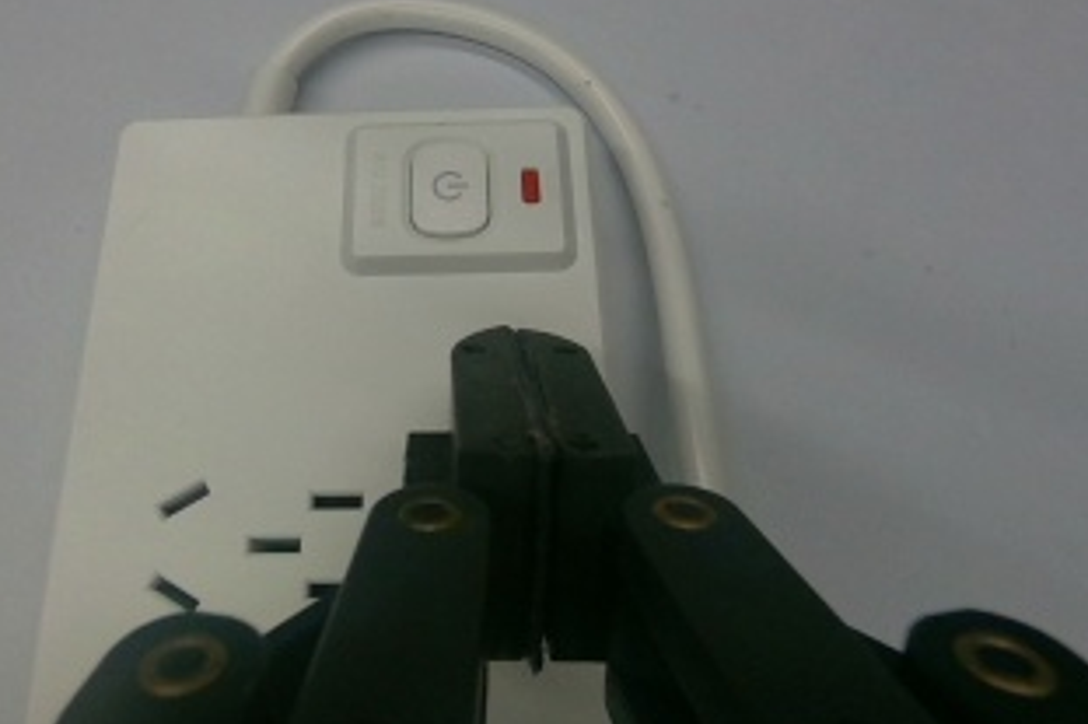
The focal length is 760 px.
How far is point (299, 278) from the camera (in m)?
0.127
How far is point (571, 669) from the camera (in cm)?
8.8
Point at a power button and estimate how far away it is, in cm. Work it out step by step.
Location: (449, 162)
Edges: (411, 188), (488, 188)
Size in pixels = 488 − 411 = 77 px
Actual size ≈ 1.3 cm
Depth = focal length × actual size / size in pixels = 760 × 1.3 / 77 = 12.8 cm
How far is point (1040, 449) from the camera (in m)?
0.139
